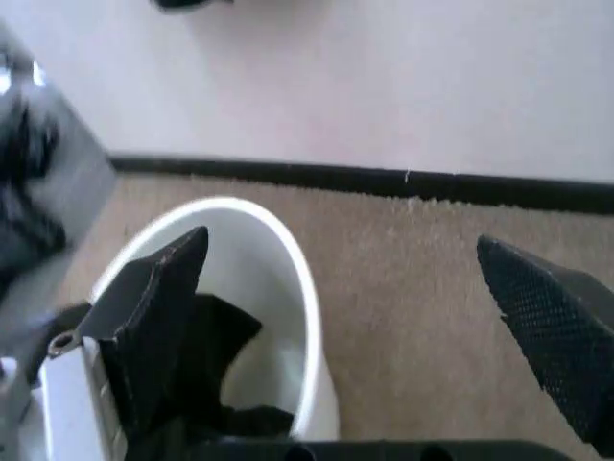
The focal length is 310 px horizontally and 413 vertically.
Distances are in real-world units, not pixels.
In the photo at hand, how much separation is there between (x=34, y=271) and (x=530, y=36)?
1096 mm

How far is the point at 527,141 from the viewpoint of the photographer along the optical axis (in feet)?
1.52

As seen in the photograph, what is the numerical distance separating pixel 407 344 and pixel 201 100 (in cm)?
50.2

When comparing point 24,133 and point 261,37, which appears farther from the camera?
point 24,133

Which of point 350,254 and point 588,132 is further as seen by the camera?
point 350,254

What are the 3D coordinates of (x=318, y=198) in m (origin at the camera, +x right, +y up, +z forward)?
(0.033, 0.052, 0.665)

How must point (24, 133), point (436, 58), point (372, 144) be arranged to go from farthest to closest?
point (24, 133) → point (372, 144) → point (436, 58)

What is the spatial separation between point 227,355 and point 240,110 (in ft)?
1.14

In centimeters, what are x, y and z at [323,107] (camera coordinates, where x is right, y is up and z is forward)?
(3.5, 15.9, 53.5)

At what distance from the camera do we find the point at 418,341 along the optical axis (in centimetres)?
48.7

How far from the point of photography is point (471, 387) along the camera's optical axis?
439 mm

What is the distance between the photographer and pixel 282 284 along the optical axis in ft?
1.27

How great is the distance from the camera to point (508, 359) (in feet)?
1.44

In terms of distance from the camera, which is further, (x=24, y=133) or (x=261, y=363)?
(x=24, y=133)

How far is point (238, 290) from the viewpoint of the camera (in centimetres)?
42.4

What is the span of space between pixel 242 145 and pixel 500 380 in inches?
21.80

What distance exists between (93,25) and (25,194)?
63.6 cm

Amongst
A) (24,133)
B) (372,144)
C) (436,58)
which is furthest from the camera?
(24,133)

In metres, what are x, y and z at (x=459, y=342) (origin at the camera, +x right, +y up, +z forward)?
(0.236, -0.127, 0.468)

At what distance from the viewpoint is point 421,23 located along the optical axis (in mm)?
398

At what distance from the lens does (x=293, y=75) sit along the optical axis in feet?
1.67

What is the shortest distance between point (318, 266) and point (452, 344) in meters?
0.25

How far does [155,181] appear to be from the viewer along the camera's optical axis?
0.83m
